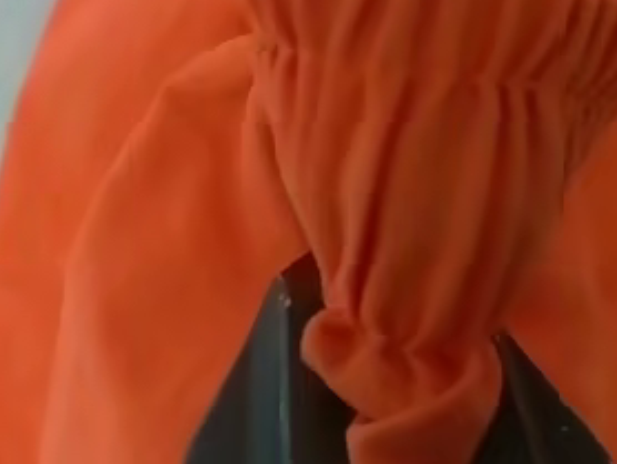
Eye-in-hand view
the spot at pixel (387, 138) ↔ the gathered waistband at pixel (422, 138) distance:
0.1 inches
the spot at pixel (356, 365) camera depth:
2.6 inches
the spot at pixel (473, 156) distance from viewpoint:
2.4 inches
